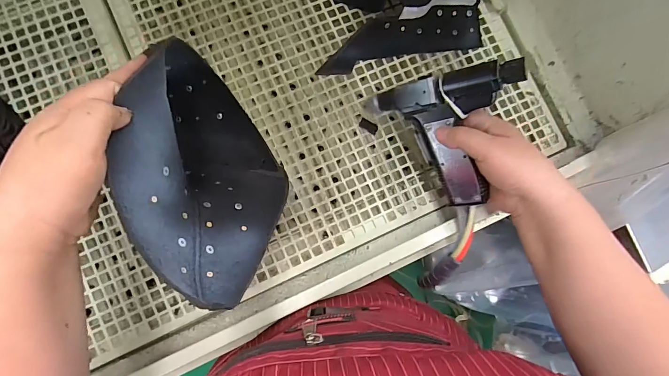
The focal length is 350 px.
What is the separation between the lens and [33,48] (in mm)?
398

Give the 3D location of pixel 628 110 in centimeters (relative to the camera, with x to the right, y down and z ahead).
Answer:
(33.9, -8.9, 40.1)

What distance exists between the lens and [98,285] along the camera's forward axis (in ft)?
1.227

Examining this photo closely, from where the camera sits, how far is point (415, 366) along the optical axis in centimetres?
18.7

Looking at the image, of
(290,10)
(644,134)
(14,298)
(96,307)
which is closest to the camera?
(14,298)

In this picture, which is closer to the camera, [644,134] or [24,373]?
[24,373]

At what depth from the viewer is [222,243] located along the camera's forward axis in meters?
0.295

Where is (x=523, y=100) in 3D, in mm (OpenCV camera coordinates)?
(239, -111, 439)

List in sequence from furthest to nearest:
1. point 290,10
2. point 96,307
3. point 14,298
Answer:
point 290,10 → point 96,307 → point 14,298

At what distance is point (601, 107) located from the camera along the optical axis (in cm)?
42.8

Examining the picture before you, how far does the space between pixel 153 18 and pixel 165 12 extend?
1.6 centimetres

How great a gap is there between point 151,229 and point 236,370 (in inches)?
4.34

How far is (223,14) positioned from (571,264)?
0.447m

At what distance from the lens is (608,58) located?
1.302 ft

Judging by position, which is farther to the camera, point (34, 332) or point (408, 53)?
point (408, 53)

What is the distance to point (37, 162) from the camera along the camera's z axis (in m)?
0.193

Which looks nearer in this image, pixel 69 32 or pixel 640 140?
pixel 640 140

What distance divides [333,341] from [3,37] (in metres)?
0.497

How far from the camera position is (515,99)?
17.28 inches

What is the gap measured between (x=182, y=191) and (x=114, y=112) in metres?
0.084

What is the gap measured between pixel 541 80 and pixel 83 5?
56.8 centimetres

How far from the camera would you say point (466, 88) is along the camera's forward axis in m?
0.314

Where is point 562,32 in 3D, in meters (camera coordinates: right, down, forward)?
(0.283, -0.193, 0.433)
